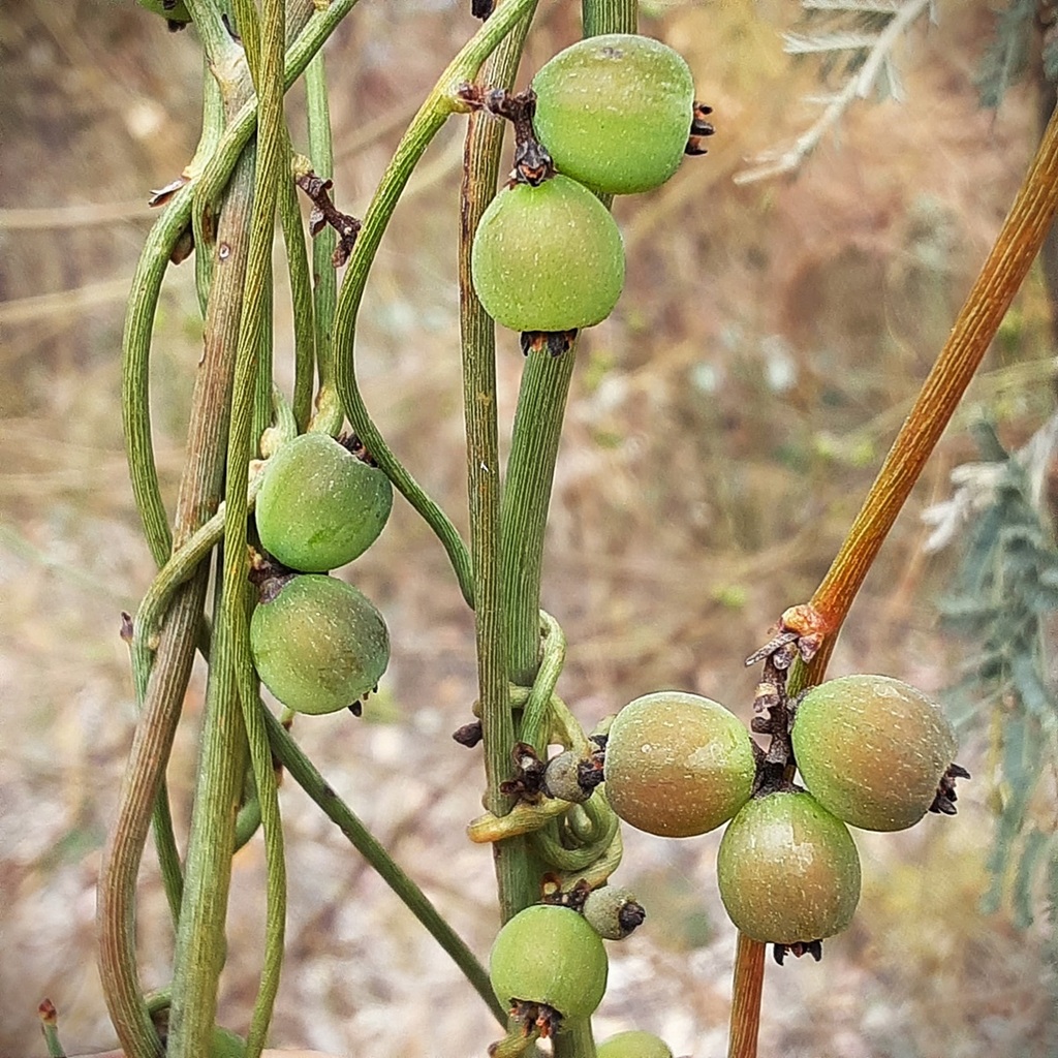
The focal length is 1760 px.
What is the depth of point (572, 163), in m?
0.08
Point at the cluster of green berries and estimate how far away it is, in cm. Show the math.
Position in the image: (783, 821)
Endpoints: (609, 799), (948, 786)
Apparent size = √((948 − 609)² + (799 − 786)²) = 339 px
True size ≈ 1.6 cm
Distance from the camera = focal length × true size / apparent size = 1760 × 1.6 / 339 = 8.3 cm
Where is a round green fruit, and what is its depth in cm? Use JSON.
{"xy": [873, 749], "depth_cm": 7.9}
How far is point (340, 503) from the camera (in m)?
0.09
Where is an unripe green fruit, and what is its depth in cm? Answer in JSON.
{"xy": [615, 112], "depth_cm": 7.7}
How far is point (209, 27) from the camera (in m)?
0.10
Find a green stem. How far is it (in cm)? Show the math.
Position in the image: (323, 249)
Endpoints: (317, 55), (331, 433)
Apparent size = √((331 − 317)² + (433 − 55)²) = 378 px
True size ≈ 2.1 cm
Distance from the camera = focal length × true size / apparent size = 1760 × 2.1 / 378 = 9.8 cm
